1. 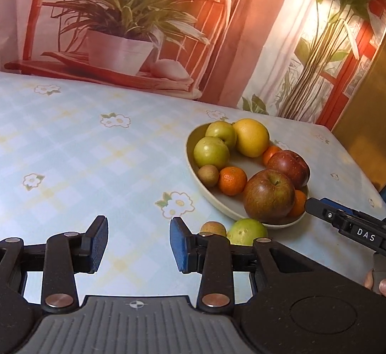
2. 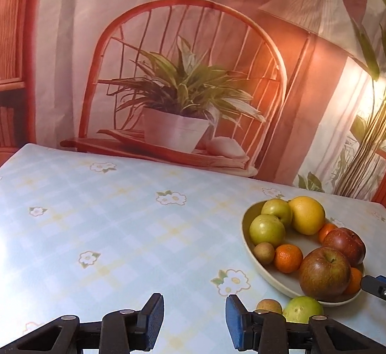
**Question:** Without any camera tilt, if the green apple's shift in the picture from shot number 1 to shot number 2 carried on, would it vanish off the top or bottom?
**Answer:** bottom

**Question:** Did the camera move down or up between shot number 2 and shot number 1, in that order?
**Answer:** down

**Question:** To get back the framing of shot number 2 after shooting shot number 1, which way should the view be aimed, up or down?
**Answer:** up

